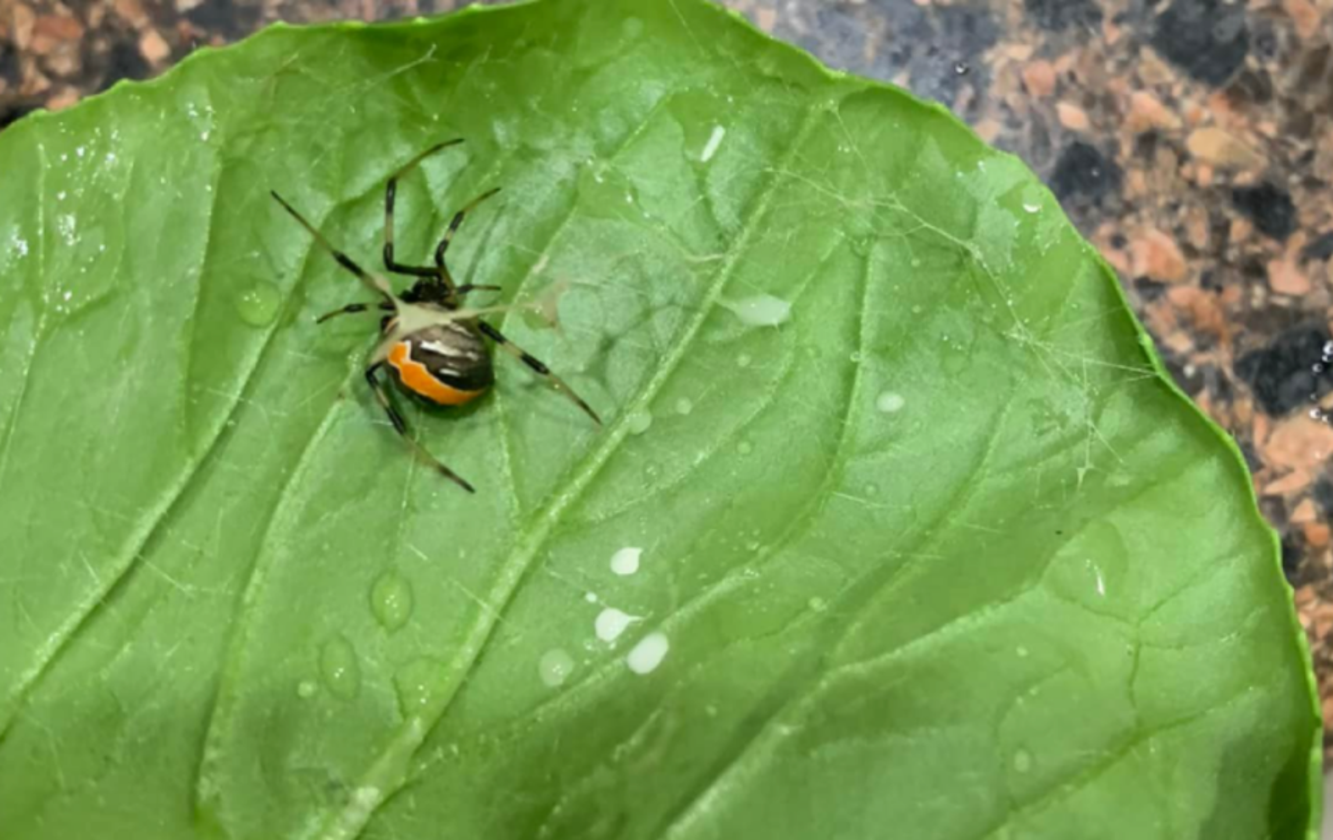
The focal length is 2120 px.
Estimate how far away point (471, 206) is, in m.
0.150
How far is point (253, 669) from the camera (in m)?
0.146
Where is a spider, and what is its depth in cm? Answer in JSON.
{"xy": [431, 326], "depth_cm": 14.9}
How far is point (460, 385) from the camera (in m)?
0.149
